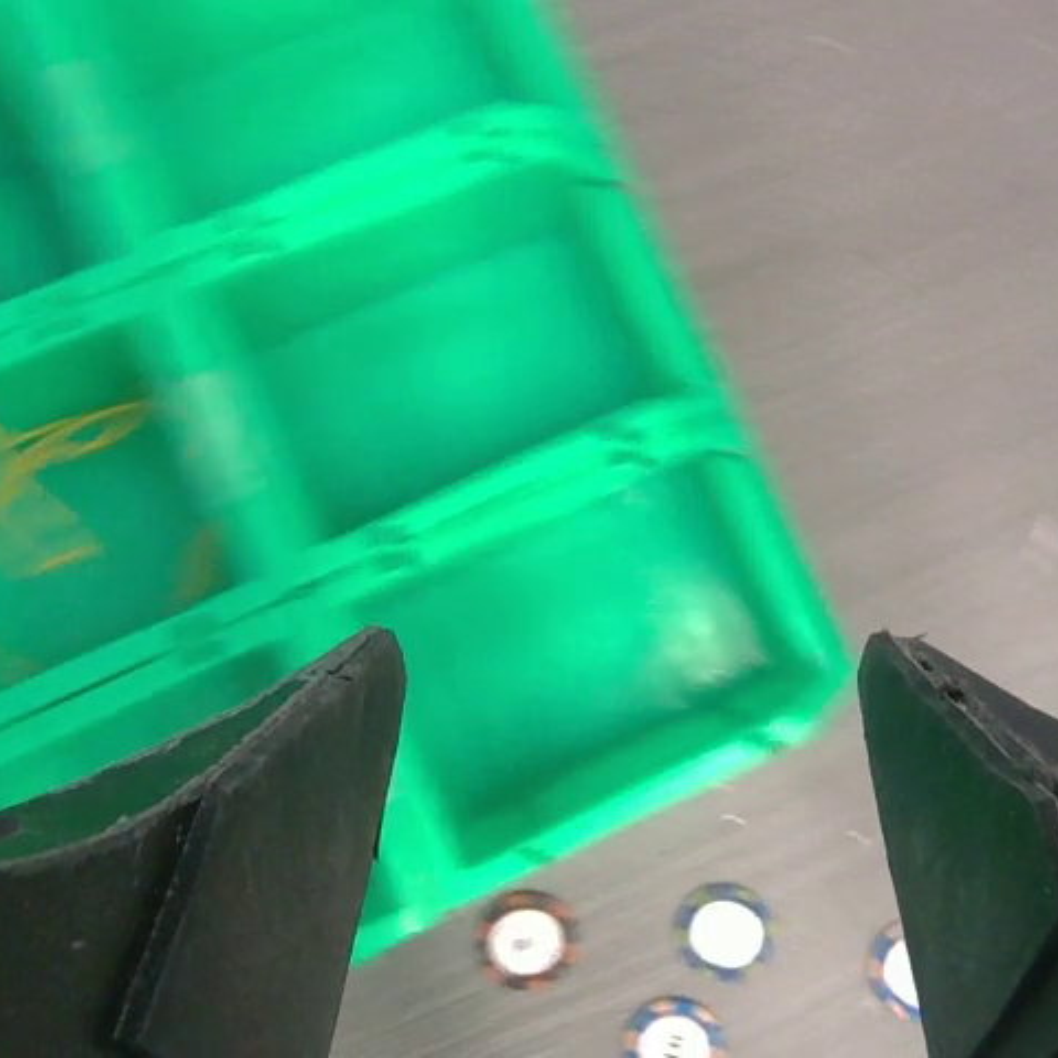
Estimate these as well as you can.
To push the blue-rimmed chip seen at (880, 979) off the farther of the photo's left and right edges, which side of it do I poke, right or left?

right

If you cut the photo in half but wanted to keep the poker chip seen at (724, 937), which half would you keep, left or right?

right

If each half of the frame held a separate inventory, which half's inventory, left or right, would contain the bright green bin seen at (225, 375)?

left

